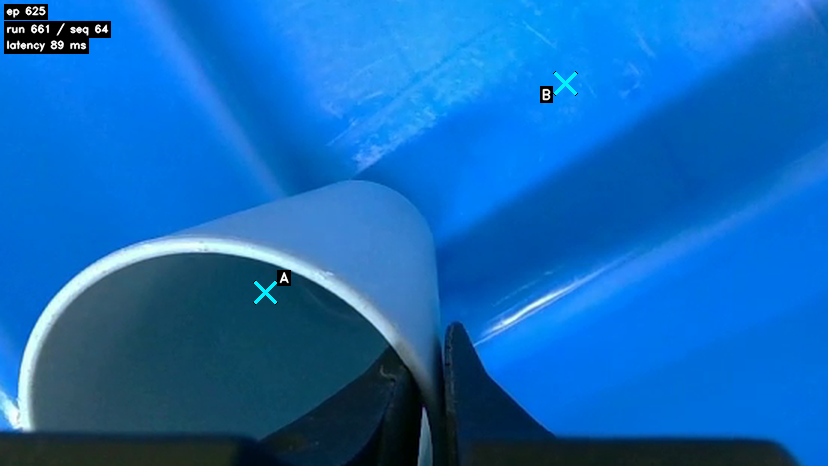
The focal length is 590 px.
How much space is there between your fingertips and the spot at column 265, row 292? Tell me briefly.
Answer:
Estimated at 0.076m.
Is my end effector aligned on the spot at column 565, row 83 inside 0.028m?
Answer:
no
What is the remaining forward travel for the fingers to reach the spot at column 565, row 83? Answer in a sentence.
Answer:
The spot at column 565, row 83 is 0.124m ahead.
